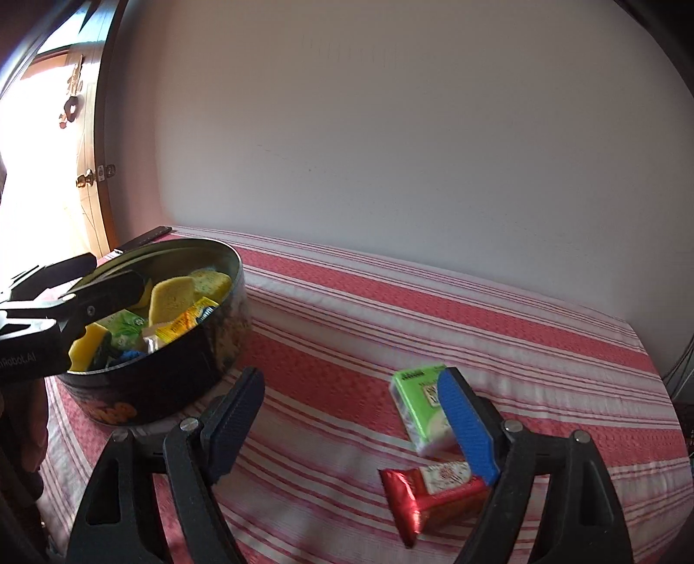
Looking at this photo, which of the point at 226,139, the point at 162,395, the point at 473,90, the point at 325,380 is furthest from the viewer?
the point at 226,139

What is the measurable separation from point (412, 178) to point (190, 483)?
421 mm

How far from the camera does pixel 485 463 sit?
0.200 ft

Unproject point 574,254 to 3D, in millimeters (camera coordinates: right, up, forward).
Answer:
(370, 72, 319)

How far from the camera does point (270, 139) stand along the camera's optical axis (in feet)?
1.352

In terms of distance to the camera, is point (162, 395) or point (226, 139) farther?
point (226, 139)

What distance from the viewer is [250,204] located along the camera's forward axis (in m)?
0.497

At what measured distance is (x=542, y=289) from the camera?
369 mm

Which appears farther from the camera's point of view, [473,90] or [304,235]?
[304,235]

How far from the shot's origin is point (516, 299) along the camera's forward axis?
349 mm

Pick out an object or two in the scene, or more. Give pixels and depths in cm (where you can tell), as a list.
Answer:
- green tissue pack (411, 391): 18.0 cm
- red snack wrapper (429, 494): 11.6 cm
- wooden door (87, 173)

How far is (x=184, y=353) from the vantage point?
0.161m

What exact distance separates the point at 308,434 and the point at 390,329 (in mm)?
145

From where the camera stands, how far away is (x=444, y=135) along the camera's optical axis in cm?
31.8

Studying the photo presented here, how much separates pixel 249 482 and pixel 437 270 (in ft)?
1.255

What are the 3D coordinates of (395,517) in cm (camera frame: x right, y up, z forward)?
(2.7, -13.0, 11.7)

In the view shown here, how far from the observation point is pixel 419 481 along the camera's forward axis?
126 millimetres

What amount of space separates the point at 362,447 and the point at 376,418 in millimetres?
27
